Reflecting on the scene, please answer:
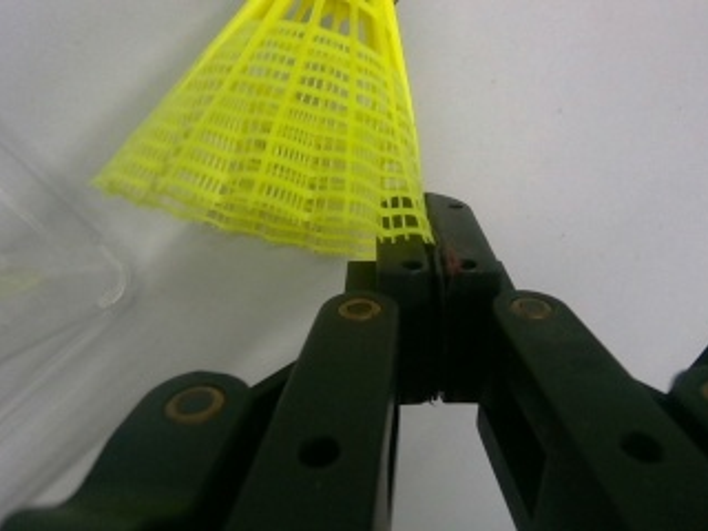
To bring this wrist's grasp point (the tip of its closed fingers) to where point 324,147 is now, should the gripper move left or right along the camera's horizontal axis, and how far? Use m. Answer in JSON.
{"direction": "left", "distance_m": 0.020}

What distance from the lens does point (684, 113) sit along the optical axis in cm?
15.2

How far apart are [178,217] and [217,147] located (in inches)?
1.35

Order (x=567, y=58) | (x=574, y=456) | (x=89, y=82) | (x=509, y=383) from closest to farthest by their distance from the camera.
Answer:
(x=574, y=456)
(x=509, y=383)
(x=89, y=82)
(x=567, y=58)

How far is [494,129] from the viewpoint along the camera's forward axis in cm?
13.8

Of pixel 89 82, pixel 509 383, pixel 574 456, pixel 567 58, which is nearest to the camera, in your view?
pixel 574 456

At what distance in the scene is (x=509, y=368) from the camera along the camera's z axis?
7.1 centimetres

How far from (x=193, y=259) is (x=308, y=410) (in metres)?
0.076

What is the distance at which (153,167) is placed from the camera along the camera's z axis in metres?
0.103

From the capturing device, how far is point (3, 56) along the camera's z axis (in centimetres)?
11.3

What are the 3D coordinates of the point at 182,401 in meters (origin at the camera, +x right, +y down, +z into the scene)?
(-0.022, 0.017, 0.063)

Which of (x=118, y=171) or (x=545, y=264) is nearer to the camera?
(x=118, y=171)

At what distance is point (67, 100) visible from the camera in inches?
4.59

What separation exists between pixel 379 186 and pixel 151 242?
0.061 meters

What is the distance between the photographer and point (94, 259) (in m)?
0.120

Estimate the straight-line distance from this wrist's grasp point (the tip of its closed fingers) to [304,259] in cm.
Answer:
3.6

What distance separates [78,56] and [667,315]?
188mm

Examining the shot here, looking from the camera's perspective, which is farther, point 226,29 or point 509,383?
point 226,29

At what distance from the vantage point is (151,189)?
0.112 meters

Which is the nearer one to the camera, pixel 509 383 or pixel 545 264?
pixel 509 383

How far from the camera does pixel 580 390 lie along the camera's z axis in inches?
2.29

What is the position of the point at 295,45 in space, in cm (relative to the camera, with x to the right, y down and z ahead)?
(-1.1, -4.3, 9.4)

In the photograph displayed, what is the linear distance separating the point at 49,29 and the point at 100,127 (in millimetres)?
23

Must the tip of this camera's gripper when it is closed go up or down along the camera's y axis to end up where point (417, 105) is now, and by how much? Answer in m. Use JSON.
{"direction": "up", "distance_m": 0.040}

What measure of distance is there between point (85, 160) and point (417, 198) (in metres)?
0.079

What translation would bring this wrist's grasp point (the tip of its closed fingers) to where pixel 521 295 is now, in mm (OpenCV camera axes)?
(15, 10, -25)

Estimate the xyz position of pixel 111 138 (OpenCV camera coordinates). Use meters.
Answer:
(-0.057, -0.030, 0.119)
